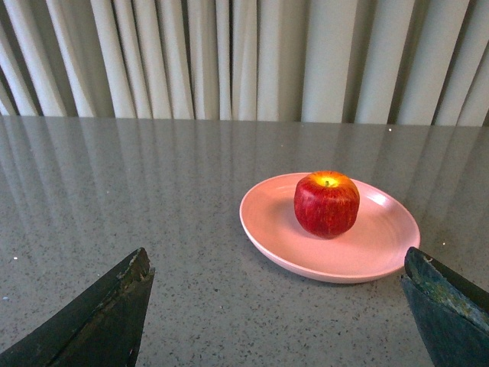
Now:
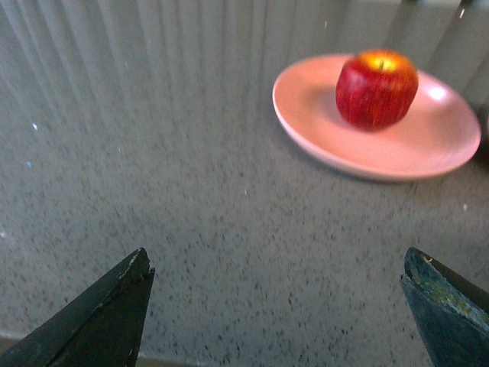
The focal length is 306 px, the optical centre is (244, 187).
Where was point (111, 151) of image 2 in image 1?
[90, 277]
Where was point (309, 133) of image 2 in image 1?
[275, 244]
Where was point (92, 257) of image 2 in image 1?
out of view
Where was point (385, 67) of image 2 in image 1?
[330, 185]
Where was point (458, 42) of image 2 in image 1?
[391, 153]
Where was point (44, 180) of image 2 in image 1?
[20, 313]
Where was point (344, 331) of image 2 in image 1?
out of view
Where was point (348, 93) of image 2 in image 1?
[303, 207]
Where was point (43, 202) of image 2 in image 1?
[16, 338]
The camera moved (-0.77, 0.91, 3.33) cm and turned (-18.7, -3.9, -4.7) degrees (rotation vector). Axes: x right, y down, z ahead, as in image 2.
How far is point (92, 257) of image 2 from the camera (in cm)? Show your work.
Same point in image 1: out of view, so can't triangulate
Depth by eye: about 21.2 cm
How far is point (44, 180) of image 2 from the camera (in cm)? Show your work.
Same point in image 1: (20, 313)
Lens distortion: small
Without the rotation = (20, 313) rotated by (18.7, 3.9, 4.7) degrees = (59, 188)
Disparity in x = 59 - 44 = 15 px
Pixels from centre = 59 - 244 = -185 px
Depth = (focal length * move right - pixels from centre * move ahead) / disparity = (306 * (-0.77) - (-185) * 3.33) / 15 = (-235.62 - (-616.05)) / 15 = 380.43 / 15 = 25.4 cm
